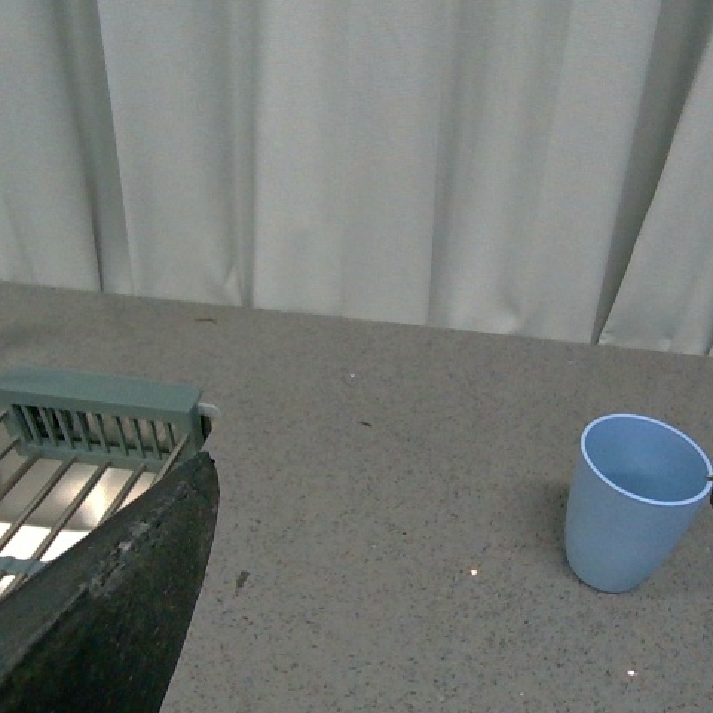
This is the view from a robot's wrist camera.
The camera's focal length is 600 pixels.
> gripper aperture needed for the cup @ x=642, y=482? In centimeters, please. Round it. Digits only.
7
> What's the camera depth reading for the cup @ x=642, y=482? In centimeters, please. Round it. Digits only.
40
> Okay, and how long is the cup @ x=642, y=482? In centimeters, please. Round it. Digits only.
11
